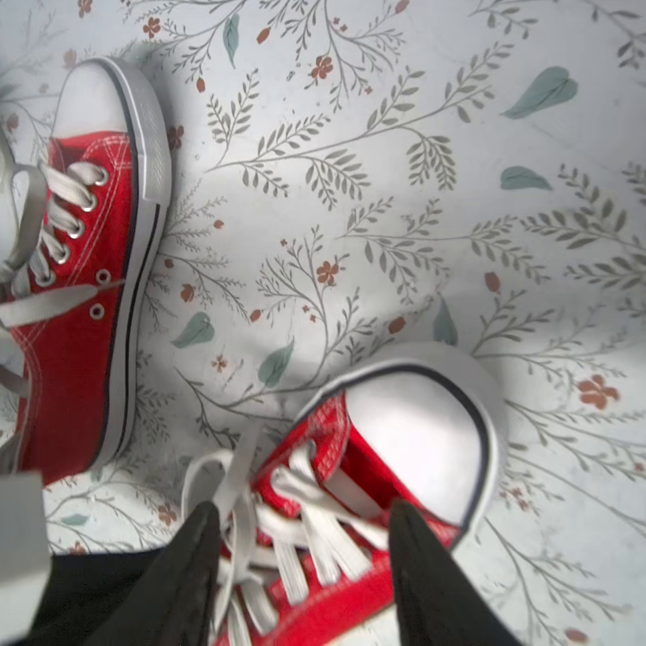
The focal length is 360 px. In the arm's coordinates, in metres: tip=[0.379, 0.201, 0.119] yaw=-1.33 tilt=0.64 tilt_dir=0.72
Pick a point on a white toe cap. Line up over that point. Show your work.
White toe cap: at (416, 436)
Where the gripper would land: (356, 462)
Offset right in the image ~ 0.024 m
Offset up in the image ~ 0.012 m
Image right, in the arm's axes = (cos(yaw), sin(yaw)) = (cos(-1.33), sin(-1.33)) = (0.238, -0.971)
Image up, in the arm's axes = (-sin(yaw), cos(yaw)) = (0.971, 0.238)
Move = offset right * image right + offset up * image up = 0.024 * (0.238, -0.971) + 0.012 * (0.971, 0.238) = (0.017, -0.020) m
New position = tip + move = (0.379, 0.201) + (0.017, -0.020) = (0.396, 0.181) m
Distance to move = sqrt(0.017**2 + (-0.020)**2) = 0.026 m
Lined up before the move (within 0.02 m)? 0.026 >= 0.02, so no
